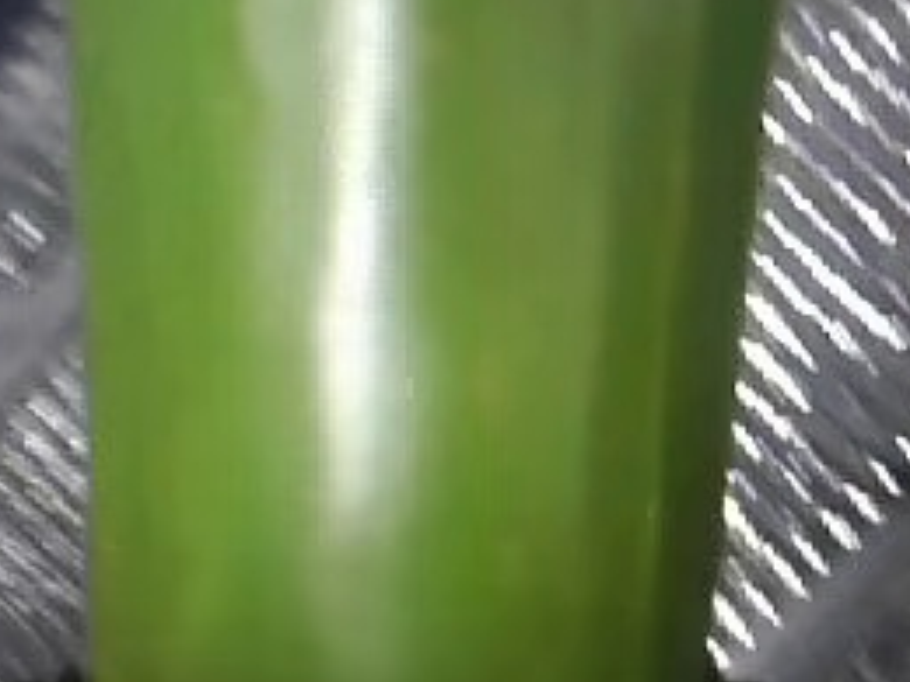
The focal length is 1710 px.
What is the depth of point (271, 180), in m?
0.082
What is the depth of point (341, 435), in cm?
8.4
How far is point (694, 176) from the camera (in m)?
0.086
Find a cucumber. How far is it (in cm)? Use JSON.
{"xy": [397, 351], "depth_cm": 8.3}
